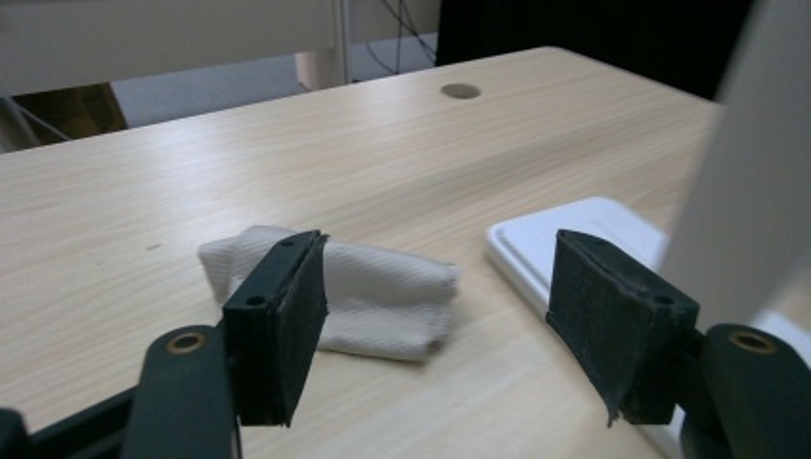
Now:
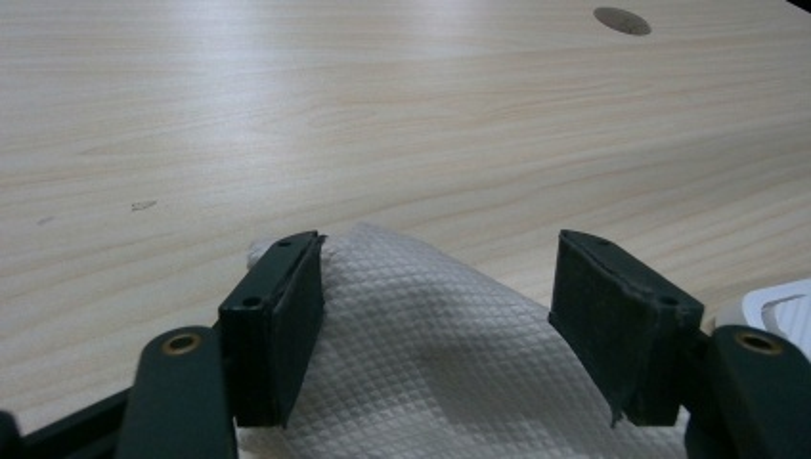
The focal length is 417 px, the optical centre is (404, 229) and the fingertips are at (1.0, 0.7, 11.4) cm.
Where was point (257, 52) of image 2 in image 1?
[213, 155]
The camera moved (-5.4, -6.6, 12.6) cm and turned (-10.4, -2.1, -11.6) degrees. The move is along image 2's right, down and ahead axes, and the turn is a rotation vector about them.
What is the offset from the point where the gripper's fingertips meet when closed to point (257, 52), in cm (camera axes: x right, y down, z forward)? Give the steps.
Same point in image 1: (213, 155)
Lens distortion: small, but the point shifts too little to triangulate reliably
Estimated depth ≈ 24.7 cm
Right of the camera = (x − centre x) × depth / focal length = (257 − 404) × 24.7 / 417 = -8.7 cm
Down from the camera = (y − centre y) × depth / focal length = (52 − 229) × 24.7 / 417 = -10.5 cm
From the fingertips = (right, down, depth) − fingertips = (-8.7, -10.5, 24.7) − (1.0, 0.7, 11.4) = (-9.7, -11.2, 13.3) cm
Would closing now pinch that exact spot? no
